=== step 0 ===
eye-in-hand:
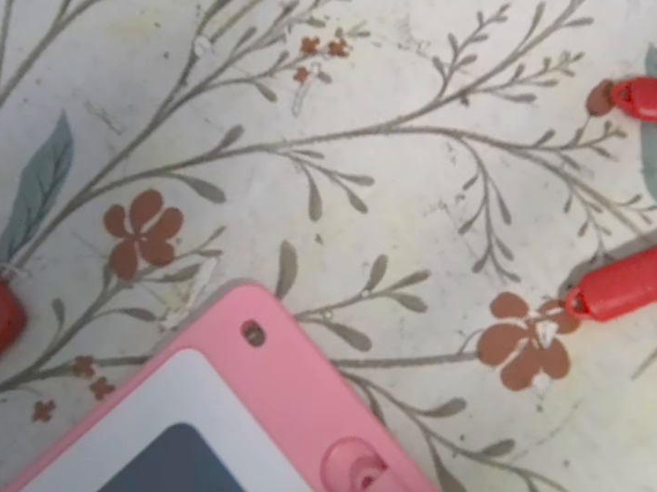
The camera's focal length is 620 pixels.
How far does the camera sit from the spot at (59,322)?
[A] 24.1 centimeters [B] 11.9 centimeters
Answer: [B]
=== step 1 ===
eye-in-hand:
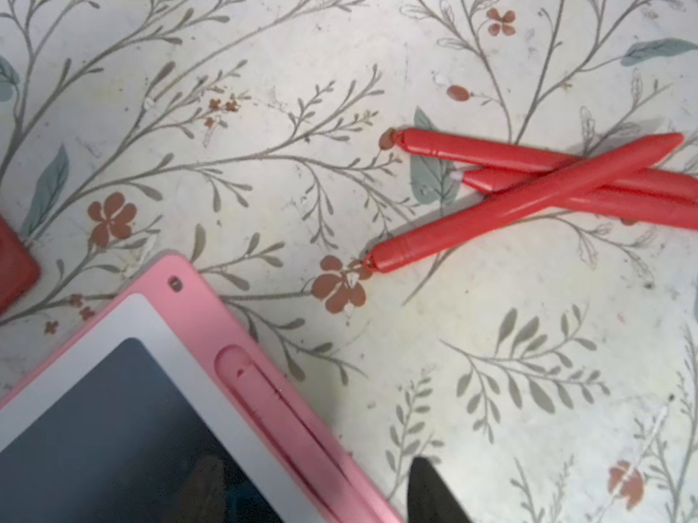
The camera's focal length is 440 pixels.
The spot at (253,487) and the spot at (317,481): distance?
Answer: 1.8 centimeters.
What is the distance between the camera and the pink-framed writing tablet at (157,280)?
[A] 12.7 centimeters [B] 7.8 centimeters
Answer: [A]
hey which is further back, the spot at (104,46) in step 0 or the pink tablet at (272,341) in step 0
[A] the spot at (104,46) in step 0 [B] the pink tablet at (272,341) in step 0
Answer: [A]
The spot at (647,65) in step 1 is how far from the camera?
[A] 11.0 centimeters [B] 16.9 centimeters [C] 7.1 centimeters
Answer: [B]
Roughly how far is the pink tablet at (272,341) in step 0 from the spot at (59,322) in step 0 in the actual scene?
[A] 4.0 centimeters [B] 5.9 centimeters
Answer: [A]
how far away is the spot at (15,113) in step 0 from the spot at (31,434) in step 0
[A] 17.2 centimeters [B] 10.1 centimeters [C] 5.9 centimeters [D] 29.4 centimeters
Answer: [C]
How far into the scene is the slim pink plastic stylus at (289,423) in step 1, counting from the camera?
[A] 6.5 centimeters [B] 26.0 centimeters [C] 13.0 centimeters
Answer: [C]
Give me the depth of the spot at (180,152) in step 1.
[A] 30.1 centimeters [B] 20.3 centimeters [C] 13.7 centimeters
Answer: [C]
